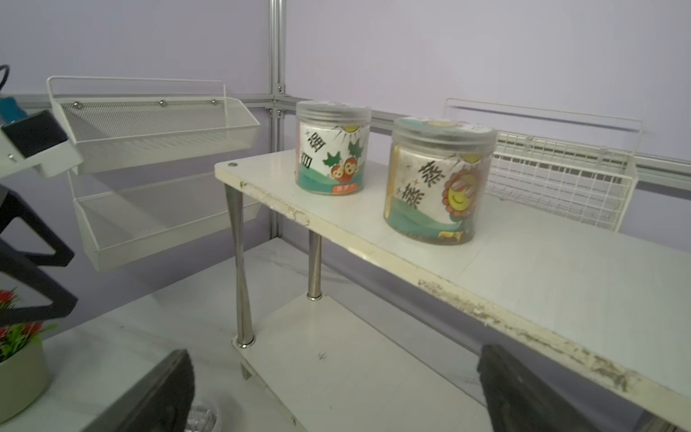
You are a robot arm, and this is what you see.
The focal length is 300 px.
> Depth to point (x=498, y=208), please. (in cm) Reply in plain English.
Its depth is about 33.7 cm.
> is the camera less than 10 cm away from point (x=666, y=382)
No
> How far does the camera sit from point (x=247, y=42)? (in cm) Reply in plain English.
Its depth is about 73.2 cm.
> How far away from the viewer does point (x=591, y=315) sit? (in cm) Reply in plain English.
I'd estimate 19.6 cm.
